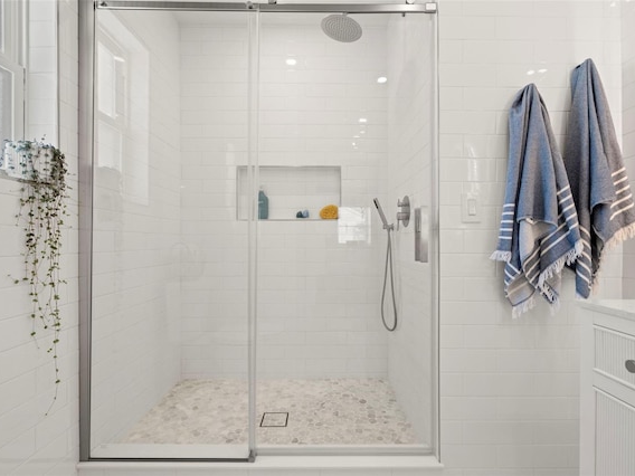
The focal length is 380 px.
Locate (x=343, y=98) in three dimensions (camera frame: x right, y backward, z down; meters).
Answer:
(0.13, -1.87, -0.68)

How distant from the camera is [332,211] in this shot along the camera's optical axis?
1.90m

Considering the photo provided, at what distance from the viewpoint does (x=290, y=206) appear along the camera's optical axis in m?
1.88

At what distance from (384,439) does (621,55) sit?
205 centimetres

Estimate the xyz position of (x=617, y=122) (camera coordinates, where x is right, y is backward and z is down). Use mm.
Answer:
(1363, -1712, -525)

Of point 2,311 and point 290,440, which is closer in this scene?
point 2,311

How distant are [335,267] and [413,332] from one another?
487 millimetres

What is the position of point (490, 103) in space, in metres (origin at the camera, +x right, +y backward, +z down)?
(0.77, -1.70, -0.60)

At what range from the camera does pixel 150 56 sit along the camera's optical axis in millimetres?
1814

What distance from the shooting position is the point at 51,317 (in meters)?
1.56

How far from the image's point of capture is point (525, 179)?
1.57 meters

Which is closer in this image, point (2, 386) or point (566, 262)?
point (2, 386)

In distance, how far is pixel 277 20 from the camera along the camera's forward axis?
180 centimetres

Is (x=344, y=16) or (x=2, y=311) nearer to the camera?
(x=2, y=311)

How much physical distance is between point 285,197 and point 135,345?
1006 mm

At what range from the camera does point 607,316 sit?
3.56 feet

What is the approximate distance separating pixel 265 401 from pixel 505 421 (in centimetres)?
110

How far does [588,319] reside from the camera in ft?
3.79

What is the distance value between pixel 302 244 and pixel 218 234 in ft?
1.32

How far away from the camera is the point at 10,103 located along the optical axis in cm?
148

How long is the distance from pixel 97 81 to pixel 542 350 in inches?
93.6
